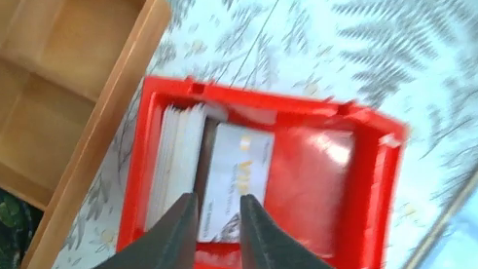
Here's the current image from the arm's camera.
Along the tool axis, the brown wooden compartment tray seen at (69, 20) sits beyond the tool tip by twenty-two centimetres.
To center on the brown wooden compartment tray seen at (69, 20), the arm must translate left.
